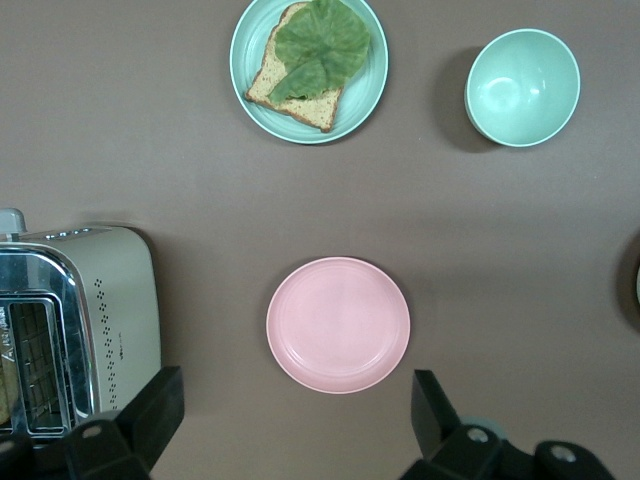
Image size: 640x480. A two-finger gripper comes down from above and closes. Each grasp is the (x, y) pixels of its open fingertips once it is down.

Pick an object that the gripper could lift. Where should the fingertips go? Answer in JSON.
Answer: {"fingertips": [[383, 319], [415, 316]]}

